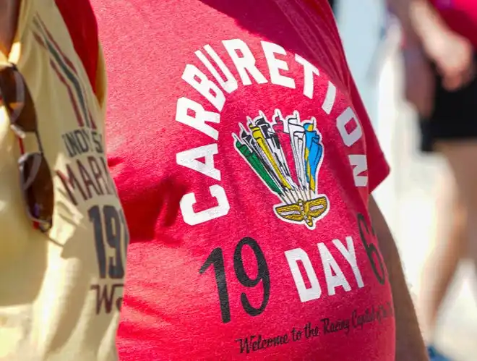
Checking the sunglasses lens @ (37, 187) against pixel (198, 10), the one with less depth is the sunglasses lens @ (37, 187).
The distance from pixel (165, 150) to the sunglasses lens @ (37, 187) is 39 centimetres.
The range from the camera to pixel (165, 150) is 165 centimetres.
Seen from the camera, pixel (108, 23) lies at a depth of 171 centimetres.
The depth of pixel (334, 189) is 177 centimetres.
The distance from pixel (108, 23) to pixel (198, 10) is 11 centimetres.
